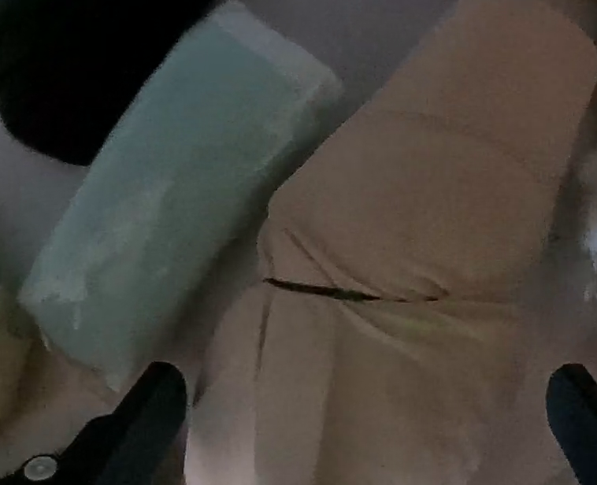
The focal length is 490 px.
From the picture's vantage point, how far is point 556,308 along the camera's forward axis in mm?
220

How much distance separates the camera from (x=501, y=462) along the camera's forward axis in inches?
8.74

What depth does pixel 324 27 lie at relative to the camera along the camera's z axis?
0.209 m

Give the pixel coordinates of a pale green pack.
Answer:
[180, 184]

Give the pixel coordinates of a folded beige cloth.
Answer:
(432, 184)

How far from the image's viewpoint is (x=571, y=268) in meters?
0.219

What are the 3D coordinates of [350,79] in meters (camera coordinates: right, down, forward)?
(0.023, -0.074, 0.211)

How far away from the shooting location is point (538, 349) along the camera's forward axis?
222 millimetres

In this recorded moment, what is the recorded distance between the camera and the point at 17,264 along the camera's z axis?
0.210m

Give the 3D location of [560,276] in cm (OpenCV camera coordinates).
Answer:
(13.1, 1.8, 21.9)

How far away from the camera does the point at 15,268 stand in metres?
0.210

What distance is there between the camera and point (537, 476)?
22.4 cm

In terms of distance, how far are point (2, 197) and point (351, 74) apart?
0.178m

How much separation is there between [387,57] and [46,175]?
0.170m
